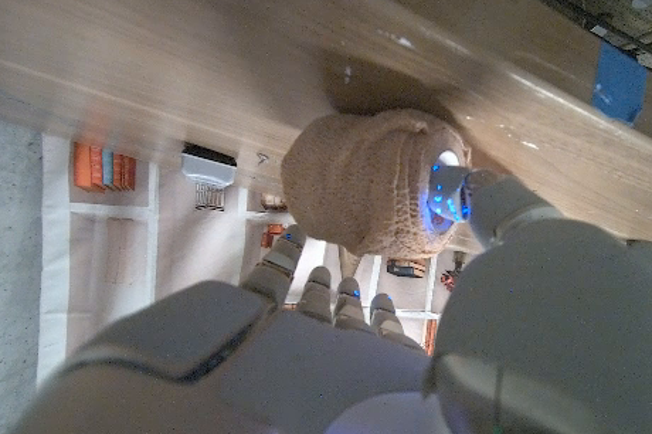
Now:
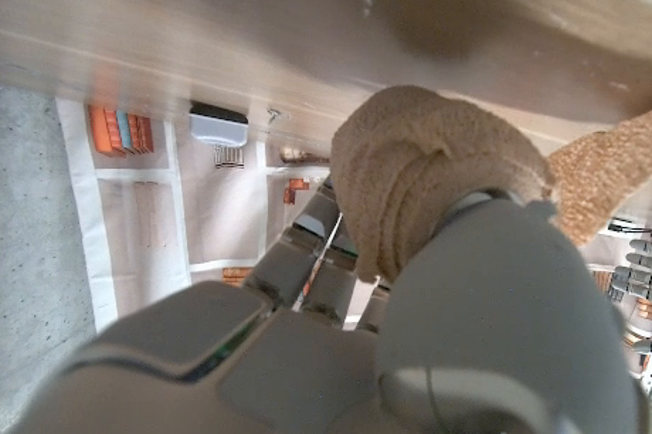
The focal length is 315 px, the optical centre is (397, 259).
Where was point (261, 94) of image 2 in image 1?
[253, 138]
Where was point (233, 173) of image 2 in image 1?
[212, 215]
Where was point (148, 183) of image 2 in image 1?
[123, 220]
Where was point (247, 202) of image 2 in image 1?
[223, 244]
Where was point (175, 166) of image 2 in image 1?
[154, 205]
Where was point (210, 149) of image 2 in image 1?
[193, 191]
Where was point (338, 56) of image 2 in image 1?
[323, 110]
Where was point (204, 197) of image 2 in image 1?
[180, 237]
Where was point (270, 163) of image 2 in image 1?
[250, 208]
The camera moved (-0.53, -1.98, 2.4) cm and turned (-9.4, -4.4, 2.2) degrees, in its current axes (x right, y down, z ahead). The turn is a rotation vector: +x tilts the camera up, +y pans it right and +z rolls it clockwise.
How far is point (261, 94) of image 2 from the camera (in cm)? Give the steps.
In image 1: (253, 138)
Lens distortion: small, but non-square pixels can throw off triangulation
Depth by eye ~ 22.7 cm
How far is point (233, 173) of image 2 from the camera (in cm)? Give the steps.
In image 1: (212, 215)
Lens distortion: small, but non-square pixels can throw off triangulation
Depth by eye ~ 71.6 cm
